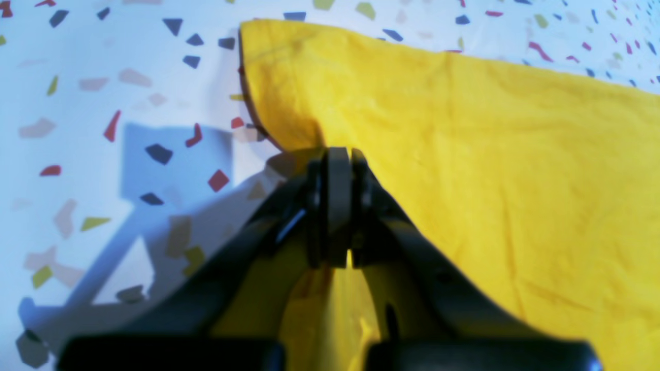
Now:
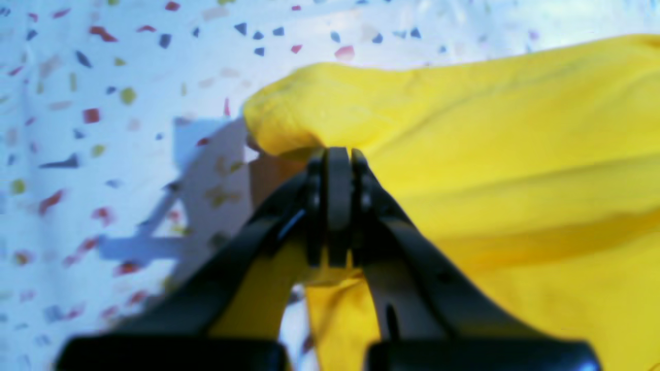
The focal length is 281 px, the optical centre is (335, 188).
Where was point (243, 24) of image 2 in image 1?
[177, 21]
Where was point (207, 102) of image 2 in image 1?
[73, 110]
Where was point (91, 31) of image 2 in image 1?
out of view
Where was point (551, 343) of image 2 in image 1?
on the gripper
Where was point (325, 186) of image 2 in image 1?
on the gripper
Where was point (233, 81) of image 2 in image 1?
[130, 89]
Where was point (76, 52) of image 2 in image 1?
out of view
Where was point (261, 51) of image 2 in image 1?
[187, 60]
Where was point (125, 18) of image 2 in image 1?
out of view
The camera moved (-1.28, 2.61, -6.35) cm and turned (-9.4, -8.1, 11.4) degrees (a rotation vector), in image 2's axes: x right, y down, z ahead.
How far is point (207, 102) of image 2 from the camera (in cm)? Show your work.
In image 1: (73, 110)
Lens distortion: small
Without the rotation = (73, 110) rotated by (9.4, 8.1, -11.4) degrees = (117, 117)
Parallax in x = 117 − 207 = -90 px
Pixels from centre = 117 − 335 = -218 px
Depth = (focal length × move right − pixels from centre × move ahead) / parallax = (281 × (-1.28) − (-218) × (-6.35)) / (-90) = (-359.68 − 1384.3) / (-90) = -1743.98 / (-90) = 19.4 cm
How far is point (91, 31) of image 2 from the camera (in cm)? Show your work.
In image 1: out of view, so can't triangulate
Depth by eye ≈ 18.8 cm
